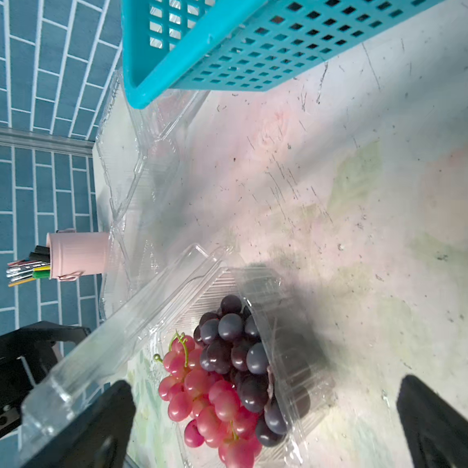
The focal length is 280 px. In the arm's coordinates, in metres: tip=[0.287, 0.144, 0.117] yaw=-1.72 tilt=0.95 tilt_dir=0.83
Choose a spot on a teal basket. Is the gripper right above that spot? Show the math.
Teal basket: at (212, 33)
Where the gripper would land: (394, 322)
Error right in the image ≈ -0.030 m
Error up in the image ≈ 0.129 m
Image right, in the arm's axes = (cos(yaw), sin(yaw)) = (cos(-1.72), sin(-1.72)) = (-0.149, -0.989)
Image up, in the arm's axes = (-sin(yaw), cos(yaw)) = (0.989, -0.149)
Move = error right * image right + error up * image up = -0.030 * (-0.149, -0.989) + 0.129 * (0.989, -0.149) = (0.132, 0.010) m
New position = tip + move = (0.287, 0.144) + (0.132, 0.010) = (0.419, 0.154) m
Distance to move = sqrt(0.132^2 + 0.010^2) = 0.132 m
Lined up (within 0.02 m)? 0.132 >= 0.02, so no
